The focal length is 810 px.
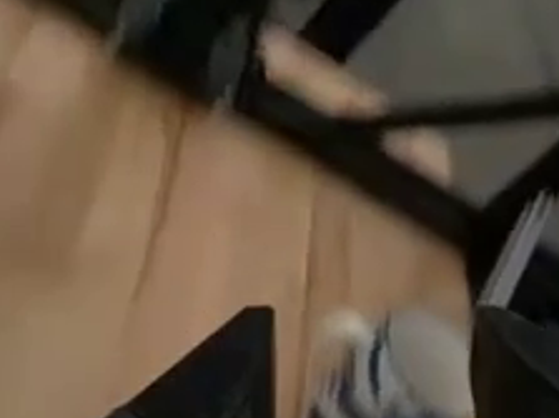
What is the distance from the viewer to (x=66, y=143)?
0.600 m

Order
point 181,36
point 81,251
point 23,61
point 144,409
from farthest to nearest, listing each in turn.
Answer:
point 181,36 > point 23,61 > point 81,251 > point 144,409

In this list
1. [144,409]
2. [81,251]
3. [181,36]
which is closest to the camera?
[144,409]

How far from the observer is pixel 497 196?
0.816 meters

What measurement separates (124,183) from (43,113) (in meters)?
0.078

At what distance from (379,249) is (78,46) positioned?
1.060 feet

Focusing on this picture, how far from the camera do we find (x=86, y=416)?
1.554 feet

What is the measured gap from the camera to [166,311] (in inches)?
22.01

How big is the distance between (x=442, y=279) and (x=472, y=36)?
3227mm

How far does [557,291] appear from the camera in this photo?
2.873ft

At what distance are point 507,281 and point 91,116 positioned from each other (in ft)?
1.381

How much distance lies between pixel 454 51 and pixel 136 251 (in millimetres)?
3191

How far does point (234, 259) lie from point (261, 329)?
0.537 m

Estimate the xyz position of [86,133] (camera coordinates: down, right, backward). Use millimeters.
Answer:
(-57, -145, -619)

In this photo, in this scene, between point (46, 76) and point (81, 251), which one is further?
point (46, 76)

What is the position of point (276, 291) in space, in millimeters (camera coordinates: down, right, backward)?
(65, -2, -640)

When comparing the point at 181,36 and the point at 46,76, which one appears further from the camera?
the point at 181,36

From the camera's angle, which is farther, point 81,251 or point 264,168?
point 264,168

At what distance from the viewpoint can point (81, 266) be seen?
1.768ft

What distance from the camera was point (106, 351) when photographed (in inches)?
20.04

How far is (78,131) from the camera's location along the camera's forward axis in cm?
61.7

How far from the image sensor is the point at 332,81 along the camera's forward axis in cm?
89.4

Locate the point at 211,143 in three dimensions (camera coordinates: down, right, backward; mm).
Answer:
(-56, -58, -704)
